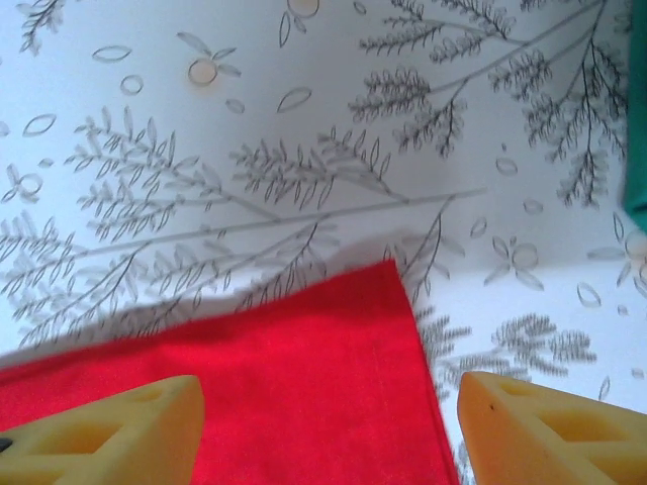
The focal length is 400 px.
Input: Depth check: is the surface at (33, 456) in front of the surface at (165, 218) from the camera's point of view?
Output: yep
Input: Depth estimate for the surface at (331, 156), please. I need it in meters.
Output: That's 0.12 metres.
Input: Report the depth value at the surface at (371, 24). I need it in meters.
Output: The camera is 0.12 metres from the surface at (371, 24).
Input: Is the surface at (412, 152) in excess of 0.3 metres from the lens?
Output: nope
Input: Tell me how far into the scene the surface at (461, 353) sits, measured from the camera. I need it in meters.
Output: Roughly 0.13 metres from the viewpoint.
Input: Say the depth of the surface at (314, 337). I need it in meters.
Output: It's roughly 0.13 metres from the lens.
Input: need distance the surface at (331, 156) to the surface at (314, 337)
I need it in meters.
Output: That's roughly 0.06 metres.
